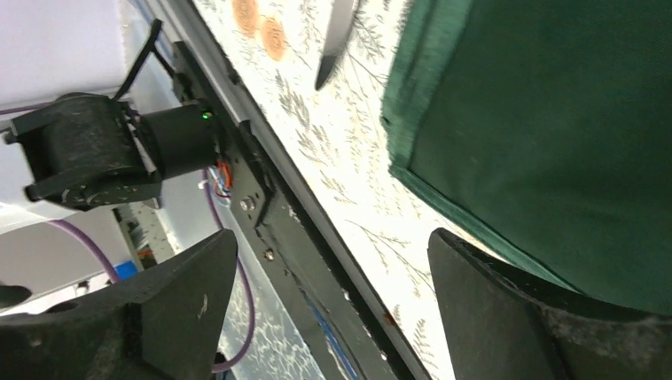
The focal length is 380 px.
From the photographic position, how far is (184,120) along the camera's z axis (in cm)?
34.0

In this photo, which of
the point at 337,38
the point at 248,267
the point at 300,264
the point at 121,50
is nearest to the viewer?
the point at 337,38

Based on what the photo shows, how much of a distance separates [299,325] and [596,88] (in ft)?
1.06

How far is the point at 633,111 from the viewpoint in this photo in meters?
0.11

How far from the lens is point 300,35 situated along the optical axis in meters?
0.23

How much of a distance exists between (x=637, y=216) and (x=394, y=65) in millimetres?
109

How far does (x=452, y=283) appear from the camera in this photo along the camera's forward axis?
0.392 feet

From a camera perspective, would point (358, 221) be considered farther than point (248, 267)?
No

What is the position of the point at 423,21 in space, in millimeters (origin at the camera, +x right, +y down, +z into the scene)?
(36, -70, 158)

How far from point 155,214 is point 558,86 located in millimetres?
877

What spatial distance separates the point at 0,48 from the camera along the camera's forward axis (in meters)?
0.50

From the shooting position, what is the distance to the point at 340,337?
32.0 centimetres

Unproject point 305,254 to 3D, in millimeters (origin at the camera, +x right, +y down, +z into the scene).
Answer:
(-25, 54, 319)

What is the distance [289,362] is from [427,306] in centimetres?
27.8

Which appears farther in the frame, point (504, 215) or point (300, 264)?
point (300, 264)

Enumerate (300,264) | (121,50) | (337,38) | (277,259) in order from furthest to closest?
(121,50) > (277,259) > (300,264) > (337,38)

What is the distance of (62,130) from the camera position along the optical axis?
28.1 centimetres

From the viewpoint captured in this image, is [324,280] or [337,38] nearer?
[337,38]

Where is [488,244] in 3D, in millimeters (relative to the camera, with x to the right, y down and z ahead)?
(66, 24, 167)

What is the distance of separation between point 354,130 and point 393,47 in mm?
56

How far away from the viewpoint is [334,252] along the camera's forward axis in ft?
0.95

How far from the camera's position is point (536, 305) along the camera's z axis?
7.4 centimetres

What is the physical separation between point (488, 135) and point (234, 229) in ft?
1.12
